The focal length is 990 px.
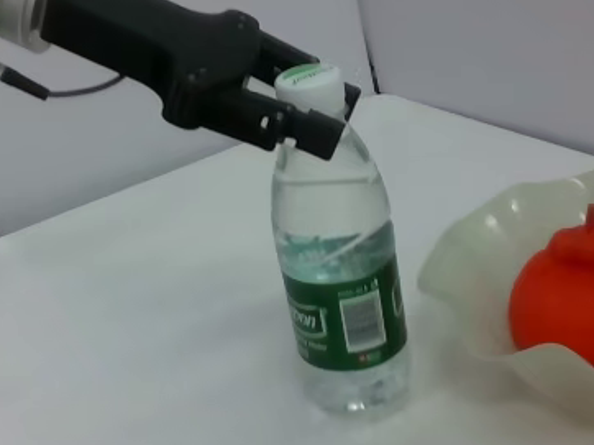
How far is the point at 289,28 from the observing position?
961 millimetres

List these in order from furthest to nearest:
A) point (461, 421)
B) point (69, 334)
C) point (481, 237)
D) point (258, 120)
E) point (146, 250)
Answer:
1. point (146, 250)
2. point (69, 334)
3. point (481, 237)
4. point (461, 421)
5. point (258, 120)

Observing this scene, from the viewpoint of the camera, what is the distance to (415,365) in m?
0.557

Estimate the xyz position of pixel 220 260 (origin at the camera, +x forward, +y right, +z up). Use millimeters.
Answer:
(738, -57, -28)

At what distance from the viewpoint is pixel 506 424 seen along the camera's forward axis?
493 mm

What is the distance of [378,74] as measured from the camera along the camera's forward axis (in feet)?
3.290

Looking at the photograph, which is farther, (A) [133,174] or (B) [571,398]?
(A) [133,174]

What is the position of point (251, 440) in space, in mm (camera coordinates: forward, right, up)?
(526, -24, -116)

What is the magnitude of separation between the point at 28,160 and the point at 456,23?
398 mm

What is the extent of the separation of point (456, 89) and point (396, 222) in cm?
21.1

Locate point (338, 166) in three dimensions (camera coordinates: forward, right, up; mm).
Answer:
(473, 20, 26)

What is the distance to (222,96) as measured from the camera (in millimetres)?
438

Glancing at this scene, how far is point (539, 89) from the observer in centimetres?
78.9

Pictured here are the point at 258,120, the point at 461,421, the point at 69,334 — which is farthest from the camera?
the point at 69,334

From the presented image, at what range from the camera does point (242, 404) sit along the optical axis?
1.833ft

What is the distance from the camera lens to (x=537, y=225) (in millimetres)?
590

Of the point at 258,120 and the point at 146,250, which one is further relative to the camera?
the point at 146,250

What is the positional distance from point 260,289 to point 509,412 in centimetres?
22.8

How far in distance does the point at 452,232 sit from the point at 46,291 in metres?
0.340

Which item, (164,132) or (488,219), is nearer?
(488,219)

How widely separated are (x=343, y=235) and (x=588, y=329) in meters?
0.126

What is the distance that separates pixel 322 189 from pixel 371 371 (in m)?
0.101

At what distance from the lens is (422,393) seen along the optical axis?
20.90 inches
